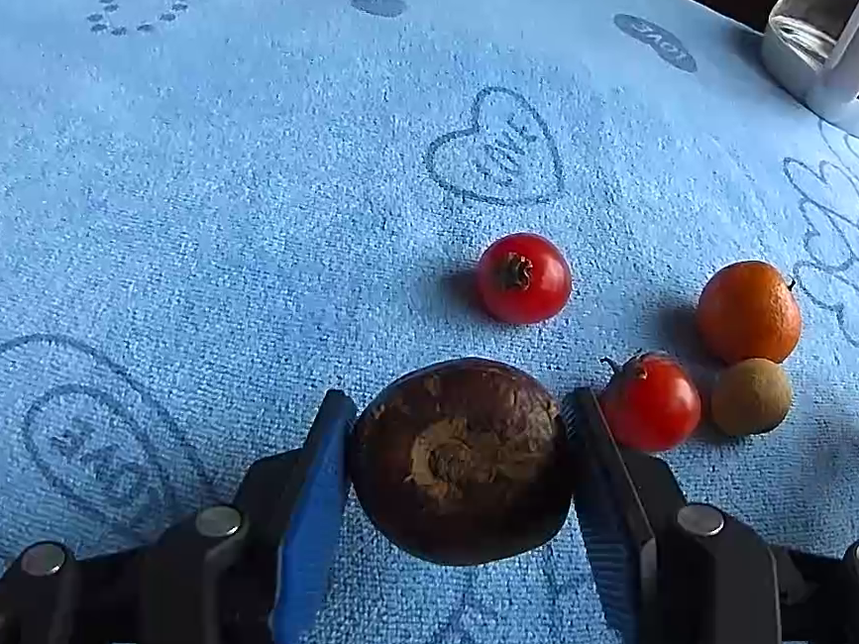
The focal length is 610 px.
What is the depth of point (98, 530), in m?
0.103
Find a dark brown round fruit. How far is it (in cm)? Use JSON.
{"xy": [456, 460], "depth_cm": 9.9}
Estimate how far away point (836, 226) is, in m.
0.293
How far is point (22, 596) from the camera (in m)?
0.053
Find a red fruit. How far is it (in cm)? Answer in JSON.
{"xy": [522, 276], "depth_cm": 17.0}
